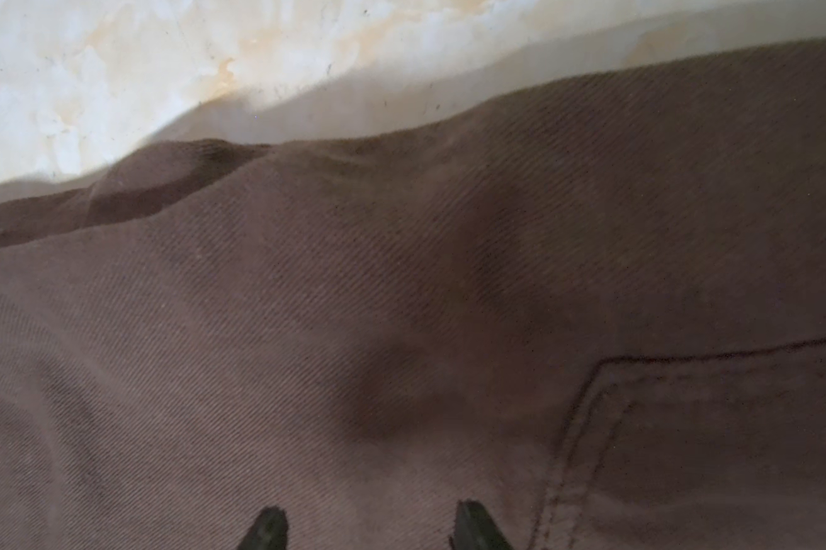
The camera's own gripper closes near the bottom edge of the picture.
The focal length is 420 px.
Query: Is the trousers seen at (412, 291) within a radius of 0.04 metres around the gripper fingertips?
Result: no
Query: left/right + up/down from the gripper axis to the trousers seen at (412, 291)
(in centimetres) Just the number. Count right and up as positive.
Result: [+1, +4]
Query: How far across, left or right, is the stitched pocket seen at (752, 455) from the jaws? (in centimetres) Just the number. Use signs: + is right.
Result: +9
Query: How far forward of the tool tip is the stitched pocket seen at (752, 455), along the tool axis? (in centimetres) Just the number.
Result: 1
